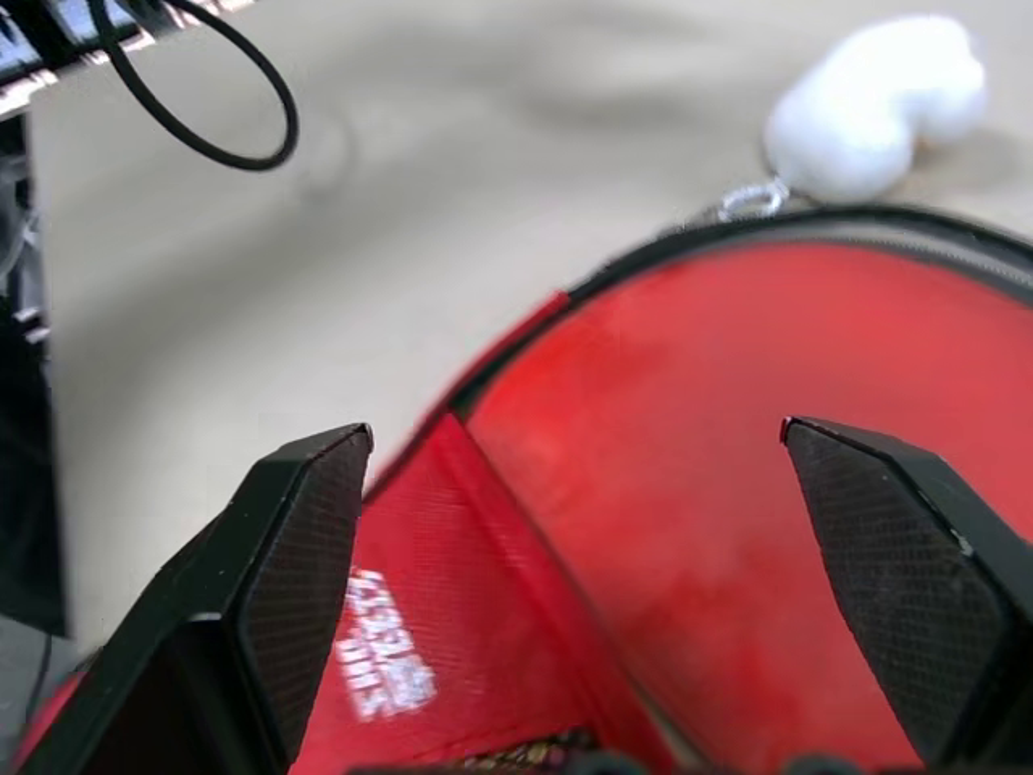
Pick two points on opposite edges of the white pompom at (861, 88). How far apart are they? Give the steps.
Real size ≈ 4.7 cm
Edges: (834, 49), (911, 160)
Size in the image = √((911 − 834)² + (160 − 49)²) = 135 px
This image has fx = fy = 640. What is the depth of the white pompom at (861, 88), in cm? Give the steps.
Distance from the camera = focal length × real size / size in the image = 640 × 4.7 / 135 = 22.3 cm
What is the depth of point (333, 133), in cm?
32.8
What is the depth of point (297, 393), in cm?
23.8
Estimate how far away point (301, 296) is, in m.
0.267
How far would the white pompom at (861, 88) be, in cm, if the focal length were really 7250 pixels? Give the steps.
Distance from the camera = focal length × real size / size in the image = 7250 × 4.7 / 135 = 252.4 cm
